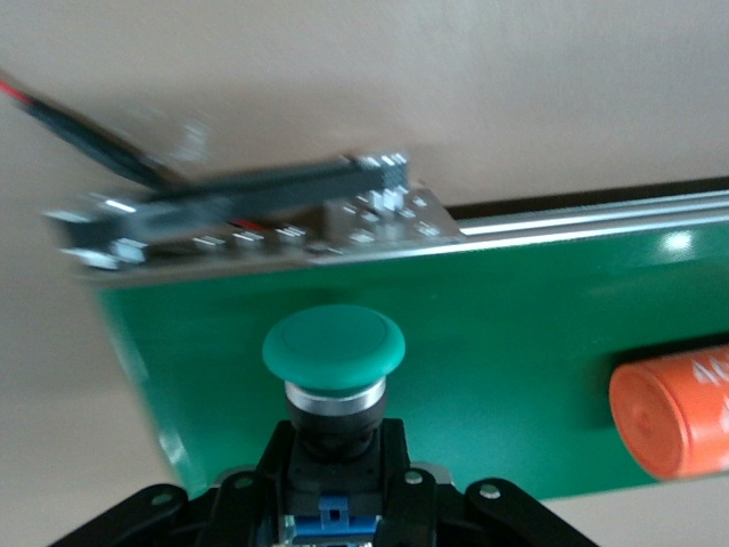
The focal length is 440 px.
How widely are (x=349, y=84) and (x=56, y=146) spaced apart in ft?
0.429

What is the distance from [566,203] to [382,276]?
127mm

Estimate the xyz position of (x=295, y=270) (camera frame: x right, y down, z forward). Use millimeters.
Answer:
(-25, -3, 153)

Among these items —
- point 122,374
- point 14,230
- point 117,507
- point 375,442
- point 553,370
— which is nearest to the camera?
point 117,507

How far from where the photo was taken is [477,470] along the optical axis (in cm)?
20.9

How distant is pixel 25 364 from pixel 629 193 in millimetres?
337

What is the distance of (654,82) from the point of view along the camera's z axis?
0.205 m

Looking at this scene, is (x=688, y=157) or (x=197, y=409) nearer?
(x=197, y=409)

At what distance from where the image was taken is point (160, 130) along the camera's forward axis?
0.632 ft

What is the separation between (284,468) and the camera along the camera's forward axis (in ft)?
0.432

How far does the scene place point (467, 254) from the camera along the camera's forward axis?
156 millimetres

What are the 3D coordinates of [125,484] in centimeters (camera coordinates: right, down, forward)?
(-16.0, 13.6, 28.9)

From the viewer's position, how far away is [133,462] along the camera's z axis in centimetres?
28.0

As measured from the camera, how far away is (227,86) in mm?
187

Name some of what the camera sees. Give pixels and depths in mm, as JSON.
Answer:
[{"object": "green-capped button", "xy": [334, 342], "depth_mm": 125}]

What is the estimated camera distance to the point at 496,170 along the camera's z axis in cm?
21.7

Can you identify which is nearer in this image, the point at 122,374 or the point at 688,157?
the point at 688,157

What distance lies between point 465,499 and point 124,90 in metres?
0.199
